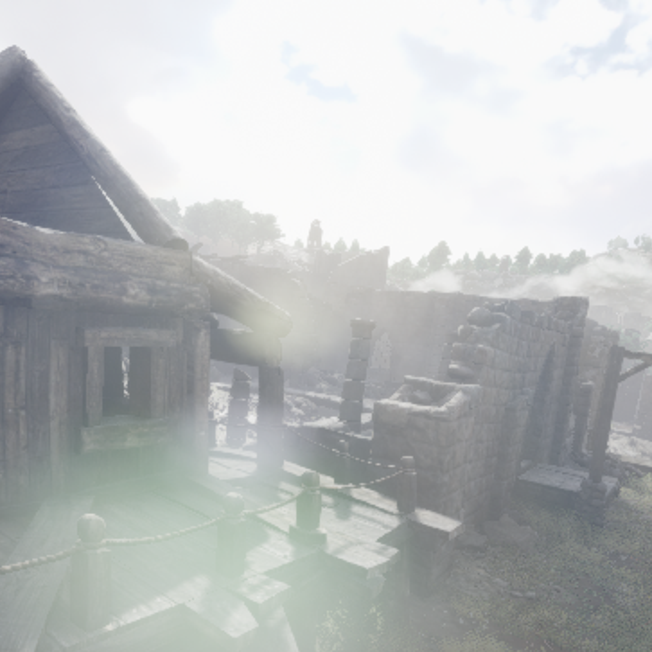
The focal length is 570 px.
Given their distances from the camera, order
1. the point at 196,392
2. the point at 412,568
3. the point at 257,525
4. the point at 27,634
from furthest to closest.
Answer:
the point at 412,568, the point at 196,392, the point at 257,525, the point at 27,634

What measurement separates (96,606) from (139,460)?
10.6 ft

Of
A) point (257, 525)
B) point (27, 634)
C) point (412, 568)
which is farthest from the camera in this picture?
point (412, 568)

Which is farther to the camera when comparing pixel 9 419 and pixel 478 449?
pixel 478 449

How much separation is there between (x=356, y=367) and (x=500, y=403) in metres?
3.47

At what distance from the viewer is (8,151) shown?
9.84m

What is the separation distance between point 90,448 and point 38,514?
0.99m

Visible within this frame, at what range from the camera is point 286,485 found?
8804 millimetres

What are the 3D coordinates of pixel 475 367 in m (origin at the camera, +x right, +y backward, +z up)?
(3.05, -12.36, -0.93)

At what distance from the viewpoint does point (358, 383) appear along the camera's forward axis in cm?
1407

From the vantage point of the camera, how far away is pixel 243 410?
15.7 metres

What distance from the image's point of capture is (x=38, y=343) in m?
5.72

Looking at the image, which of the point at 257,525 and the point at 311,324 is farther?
the point at 311,324

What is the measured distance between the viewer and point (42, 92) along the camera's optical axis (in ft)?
29.6

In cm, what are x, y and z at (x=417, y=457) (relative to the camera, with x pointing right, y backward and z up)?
(153, -990, -229)

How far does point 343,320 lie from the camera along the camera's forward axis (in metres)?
44.3

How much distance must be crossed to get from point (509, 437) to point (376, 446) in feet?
18.2

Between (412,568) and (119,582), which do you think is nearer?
(119,582)

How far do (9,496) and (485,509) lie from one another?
1162 centimetres

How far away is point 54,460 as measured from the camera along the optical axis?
5852 mm

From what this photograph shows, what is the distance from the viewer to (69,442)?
6.01m

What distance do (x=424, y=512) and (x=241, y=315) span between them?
3944 mm

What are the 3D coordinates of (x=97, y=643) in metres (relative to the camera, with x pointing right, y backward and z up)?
(-1.61, -3.72, -2.25)
